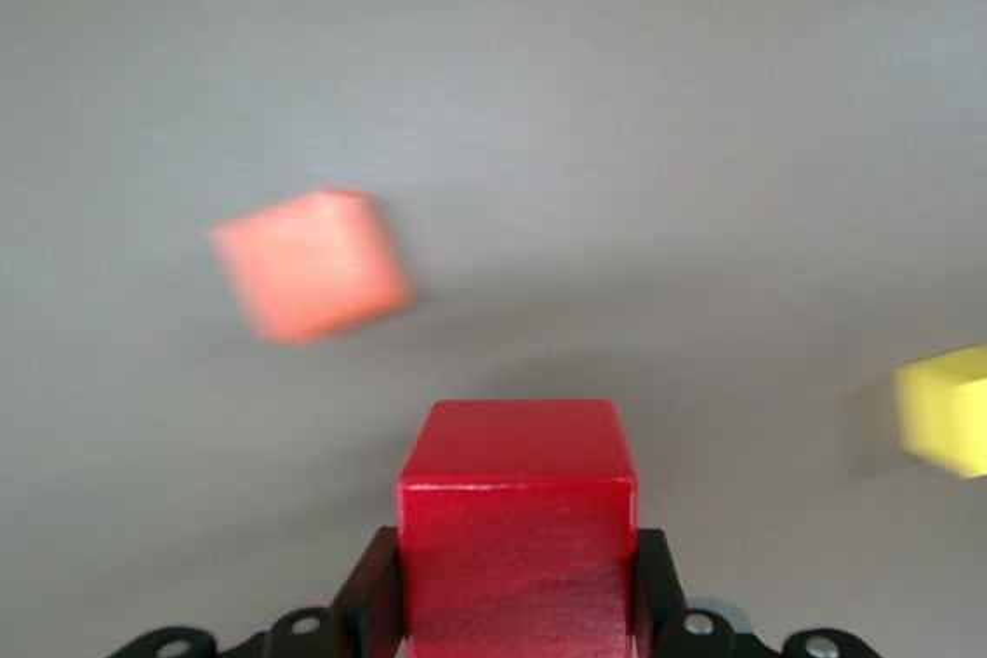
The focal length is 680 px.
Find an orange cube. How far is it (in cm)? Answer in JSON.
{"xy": [310, 263], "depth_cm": 27.2}
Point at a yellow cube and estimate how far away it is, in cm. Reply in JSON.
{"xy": [986, 410], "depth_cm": 32.1}
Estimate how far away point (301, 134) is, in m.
0.305
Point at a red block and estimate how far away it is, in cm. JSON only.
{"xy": [515, 488], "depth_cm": 14.5}
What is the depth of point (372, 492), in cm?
33.3
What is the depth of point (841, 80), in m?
0.342
